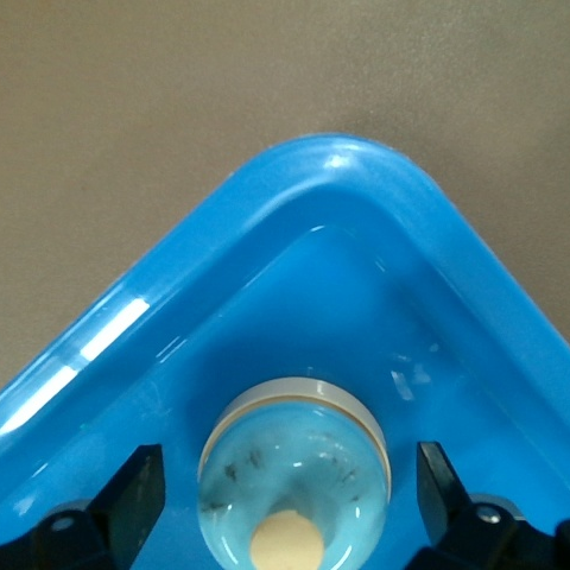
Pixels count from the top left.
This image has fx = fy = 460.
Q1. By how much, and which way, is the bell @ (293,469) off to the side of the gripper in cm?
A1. right by 0.3 cm

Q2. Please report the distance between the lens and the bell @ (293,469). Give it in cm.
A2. 12.9 cm

